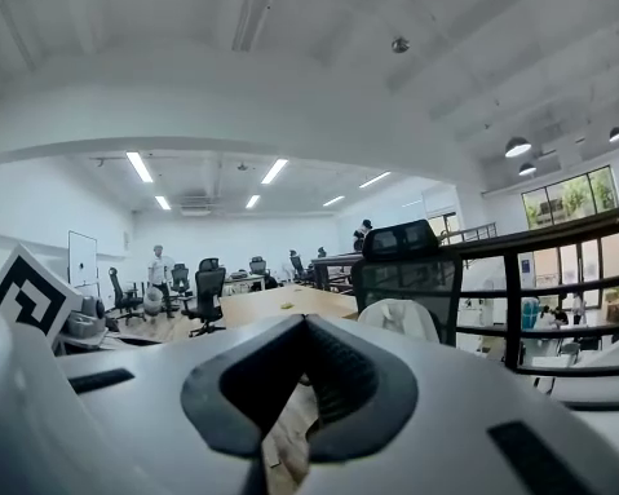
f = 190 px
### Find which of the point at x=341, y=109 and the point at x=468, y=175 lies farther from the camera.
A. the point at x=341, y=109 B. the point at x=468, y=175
B

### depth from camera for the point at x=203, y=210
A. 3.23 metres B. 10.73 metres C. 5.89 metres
C

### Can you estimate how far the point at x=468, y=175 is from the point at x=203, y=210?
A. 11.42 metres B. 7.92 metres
B

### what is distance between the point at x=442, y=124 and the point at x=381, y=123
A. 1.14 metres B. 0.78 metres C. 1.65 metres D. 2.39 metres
D

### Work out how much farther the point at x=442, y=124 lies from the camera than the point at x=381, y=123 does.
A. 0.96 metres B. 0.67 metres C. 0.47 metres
A

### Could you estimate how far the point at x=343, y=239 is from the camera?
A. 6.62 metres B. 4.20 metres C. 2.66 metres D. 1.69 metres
A

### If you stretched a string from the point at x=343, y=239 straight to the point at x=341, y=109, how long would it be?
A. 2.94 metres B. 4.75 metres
B

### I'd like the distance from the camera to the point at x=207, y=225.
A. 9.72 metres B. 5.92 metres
B

